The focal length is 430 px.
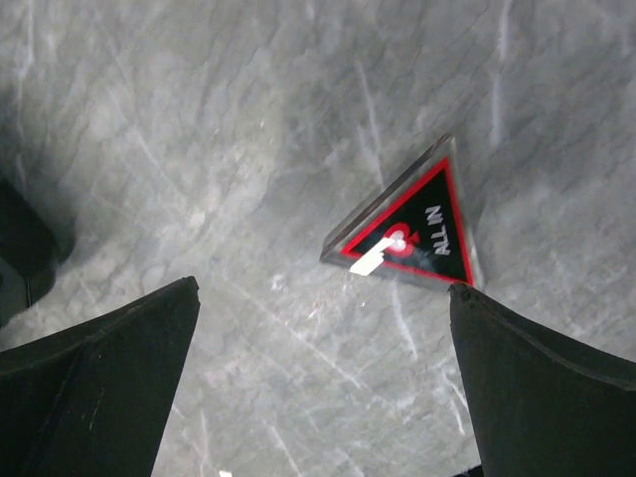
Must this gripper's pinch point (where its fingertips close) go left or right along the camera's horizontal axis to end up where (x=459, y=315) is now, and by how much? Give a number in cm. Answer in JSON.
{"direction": "right", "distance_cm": 4.4}

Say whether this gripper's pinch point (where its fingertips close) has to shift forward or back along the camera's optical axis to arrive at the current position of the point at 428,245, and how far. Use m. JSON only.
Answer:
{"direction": "forward", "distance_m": 0.019}

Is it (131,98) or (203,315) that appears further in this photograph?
(203,315)

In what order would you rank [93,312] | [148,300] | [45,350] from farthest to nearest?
[93,312]
[148,300]
[45,350]

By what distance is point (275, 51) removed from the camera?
0.153m

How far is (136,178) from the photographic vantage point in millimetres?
185

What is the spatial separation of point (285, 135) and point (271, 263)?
0.189ft

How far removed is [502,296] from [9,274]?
19.8cm

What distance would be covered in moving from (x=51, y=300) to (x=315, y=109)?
0.556 feet

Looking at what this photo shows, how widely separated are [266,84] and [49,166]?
0.105 meters

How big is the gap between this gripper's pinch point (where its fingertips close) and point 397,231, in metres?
0.041

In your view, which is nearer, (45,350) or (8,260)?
(45,350)

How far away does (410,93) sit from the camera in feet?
0.495

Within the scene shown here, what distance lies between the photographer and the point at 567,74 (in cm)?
13.9

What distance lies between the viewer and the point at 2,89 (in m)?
0.178

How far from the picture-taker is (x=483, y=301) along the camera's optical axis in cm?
11.8

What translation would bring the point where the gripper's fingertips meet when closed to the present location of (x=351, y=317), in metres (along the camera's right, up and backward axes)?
(0.015, -0.018, -0.048)

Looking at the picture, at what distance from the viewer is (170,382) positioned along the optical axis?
129mm

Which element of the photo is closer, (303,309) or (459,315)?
(459,315)

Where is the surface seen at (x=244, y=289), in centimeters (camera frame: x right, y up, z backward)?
(-3.3, -2.4, -20.1)

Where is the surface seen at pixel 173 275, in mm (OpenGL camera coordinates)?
(-67, -17, -204)

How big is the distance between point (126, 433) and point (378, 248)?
0.107m

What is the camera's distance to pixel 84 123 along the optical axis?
0.178m

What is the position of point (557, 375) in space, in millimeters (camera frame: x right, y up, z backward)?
(42, -24, -73)

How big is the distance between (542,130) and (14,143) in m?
0.212

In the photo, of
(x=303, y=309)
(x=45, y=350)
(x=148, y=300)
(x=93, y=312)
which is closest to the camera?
(x=45, y=350)

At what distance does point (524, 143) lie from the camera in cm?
15.1
